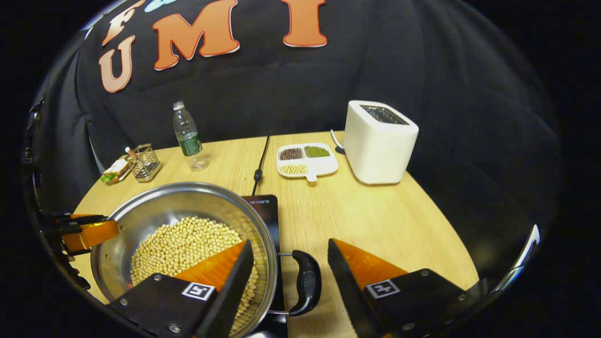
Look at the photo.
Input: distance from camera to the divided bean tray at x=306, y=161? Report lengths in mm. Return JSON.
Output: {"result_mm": 467}
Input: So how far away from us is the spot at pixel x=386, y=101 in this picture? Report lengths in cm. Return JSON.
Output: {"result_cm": 66.0}
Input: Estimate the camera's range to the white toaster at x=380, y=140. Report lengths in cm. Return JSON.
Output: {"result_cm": 30.4}
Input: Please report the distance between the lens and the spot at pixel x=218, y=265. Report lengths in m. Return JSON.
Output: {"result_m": 0.095}
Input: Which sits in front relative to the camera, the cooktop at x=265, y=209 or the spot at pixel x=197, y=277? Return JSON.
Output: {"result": "spot at pixel x=197, y=277"}
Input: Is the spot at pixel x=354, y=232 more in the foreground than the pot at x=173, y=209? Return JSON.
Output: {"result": false}
